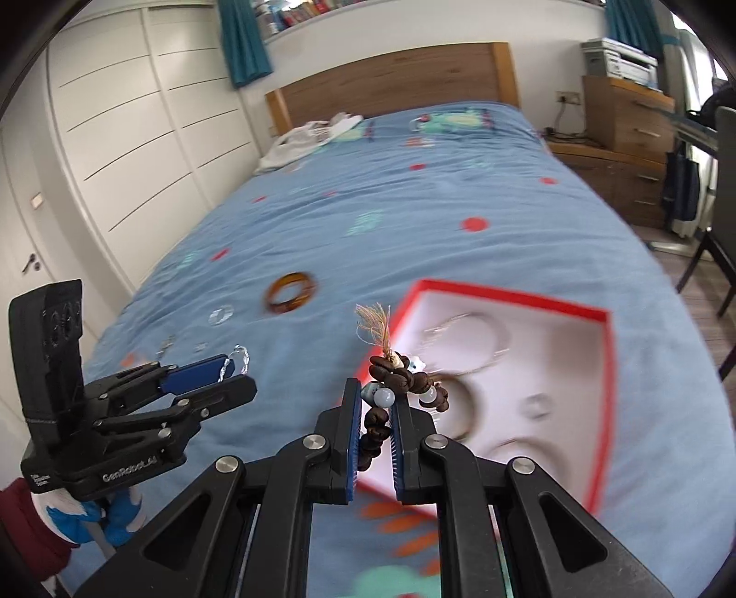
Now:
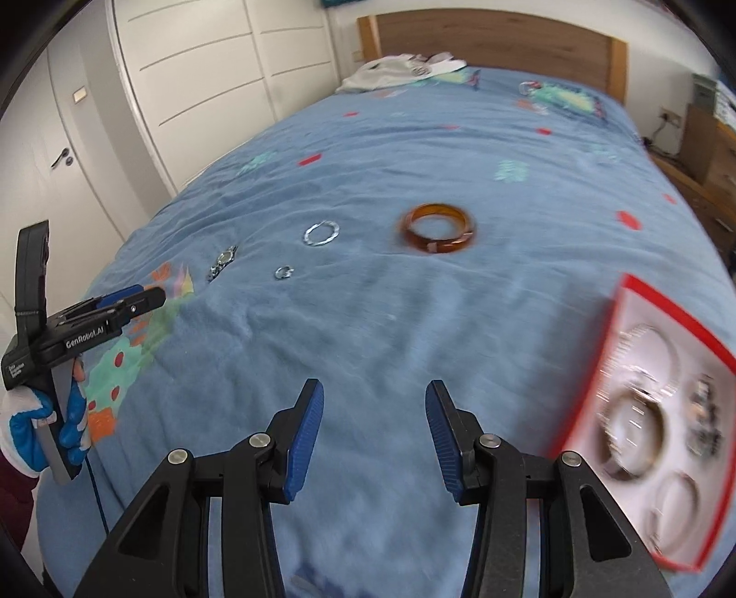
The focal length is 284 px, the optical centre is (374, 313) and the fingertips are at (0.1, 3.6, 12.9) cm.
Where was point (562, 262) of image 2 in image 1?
[383, 289]
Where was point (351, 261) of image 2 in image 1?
[235, 330]
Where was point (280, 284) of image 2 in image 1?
[197, 355]
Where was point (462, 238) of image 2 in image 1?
[302, 295]
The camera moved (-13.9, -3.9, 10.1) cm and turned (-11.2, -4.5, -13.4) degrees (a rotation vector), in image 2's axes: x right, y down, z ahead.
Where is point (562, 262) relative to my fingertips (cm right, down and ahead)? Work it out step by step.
In image 1: (383, 289)
Lens distortion: too large to triangulate
Depth ≈ 23.8 cm
Right of the camera ≈ 19.0 cm
Down from the camera ≈ -5.1 cm
From the fingertips = (right, down, depth) - fingertips = (19.0, -5.1, 23.8) - (0.1, 3.6, 12.9) = (18.9, -8.7, 10.9) cm
Would closing now pinch that exact spot? no
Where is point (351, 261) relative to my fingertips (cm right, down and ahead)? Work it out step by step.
In image 1: (235, 330)
Lens distortion: too large to triangulate
Depth ≈ 27.7 cm
Right of the camera = (x - centre x) * depth / focal length = (351 - 374) * 27.7 / 284 = -2.2 cm
Down from the camera = (y - centre y) * depth / focal length = (261 - 313) * 27.7 / 284 = -5.1 cm
From the fingertips = (right, down, depth) - fingertips = (-2.2, -5.1, 27.7) - (0.1, 3.6, 12.9) = (-2.3, -8.7, 14.8) cm
Would closing now pinch that exact spot? no
